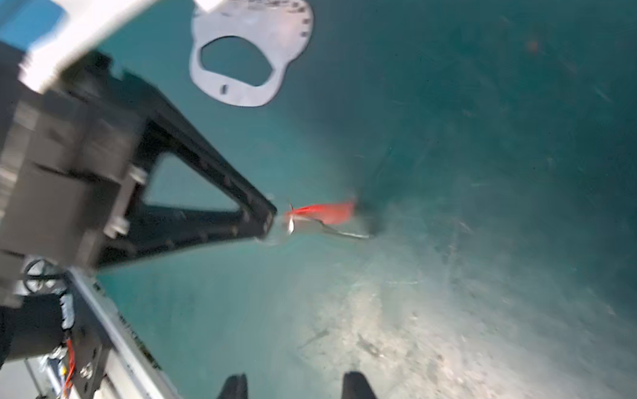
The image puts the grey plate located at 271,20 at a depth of 29.7 centimetres.
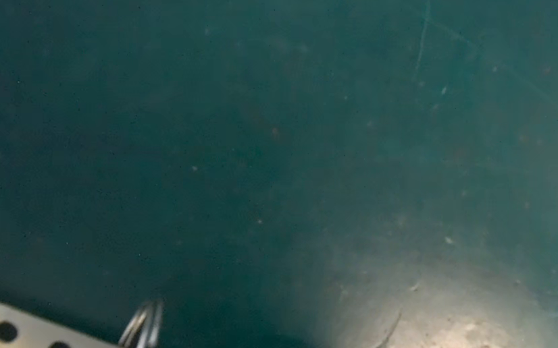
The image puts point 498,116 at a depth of 9.8 centimetres.
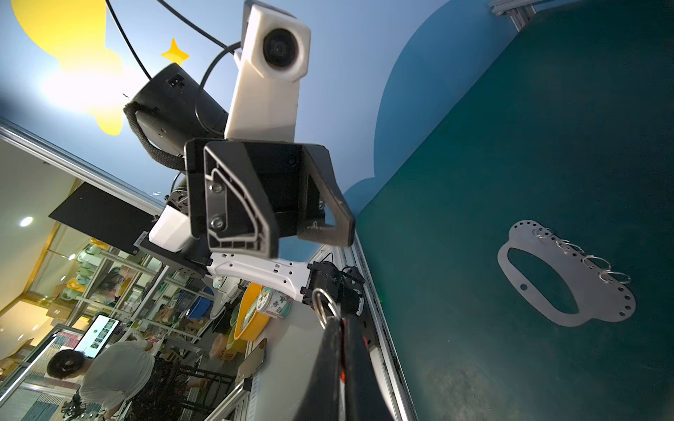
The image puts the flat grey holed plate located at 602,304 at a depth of 26.2 centimetres.
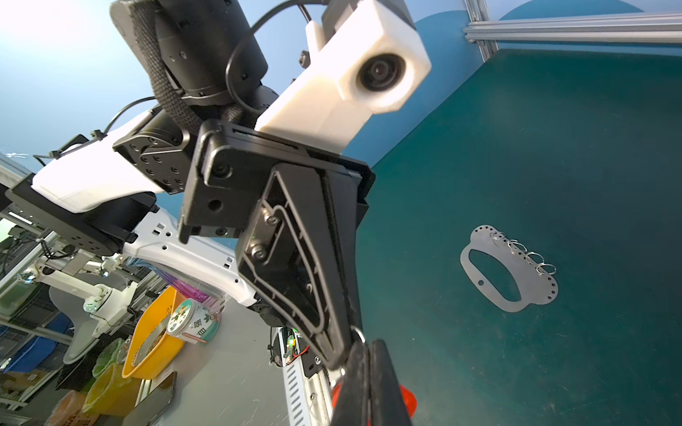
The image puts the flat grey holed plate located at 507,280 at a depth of 39.4 centimetres.
